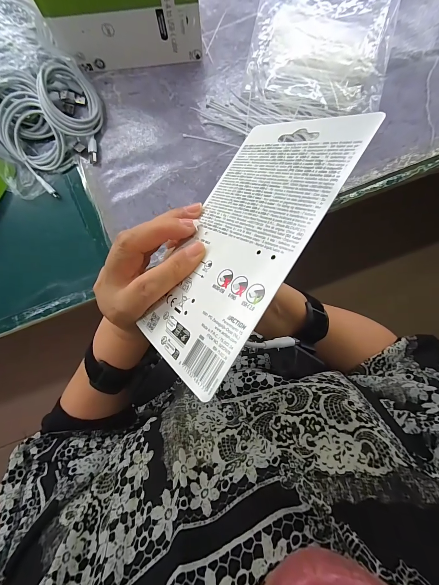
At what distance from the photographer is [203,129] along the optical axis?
38.6 cm

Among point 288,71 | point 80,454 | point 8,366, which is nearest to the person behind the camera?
point 80,454

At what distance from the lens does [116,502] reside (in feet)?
0.648

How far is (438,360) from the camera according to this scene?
31.1cm

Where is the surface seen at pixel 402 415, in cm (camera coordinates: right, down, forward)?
(16.0, 10.8, 23.3)

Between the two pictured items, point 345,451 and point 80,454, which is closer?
point 345,451

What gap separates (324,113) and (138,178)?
0.914 ft

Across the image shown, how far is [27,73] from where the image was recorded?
13.60 inches

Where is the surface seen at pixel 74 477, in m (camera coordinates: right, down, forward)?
(-0.135, 0.172, 0.247)

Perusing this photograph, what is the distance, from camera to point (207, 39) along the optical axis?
0.387 metres

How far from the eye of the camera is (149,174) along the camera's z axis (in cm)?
38.4

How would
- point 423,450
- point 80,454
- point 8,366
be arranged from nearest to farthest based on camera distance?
point 423,450 < point 80,454 < point 8,366

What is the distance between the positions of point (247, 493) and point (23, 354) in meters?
1.680

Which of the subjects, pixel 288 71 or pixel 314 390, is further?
pixel 288 71

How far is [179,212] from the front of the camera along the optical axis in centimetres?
19.8

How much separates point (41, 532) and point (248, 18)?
64.2cm

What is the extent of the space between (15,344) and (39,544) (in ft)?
5.040

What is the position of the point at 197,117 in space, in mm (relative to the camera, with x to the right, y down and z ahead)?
(-32, -253, 385)

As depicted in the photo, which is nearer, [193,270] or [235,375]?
[193,270]

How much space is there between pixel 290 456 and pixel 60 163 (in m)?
0.459

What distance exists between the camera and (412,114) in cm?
38.2

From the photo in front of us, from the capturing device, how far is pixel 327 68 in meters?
0.362

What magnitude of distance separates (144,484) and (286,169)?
0.820ft
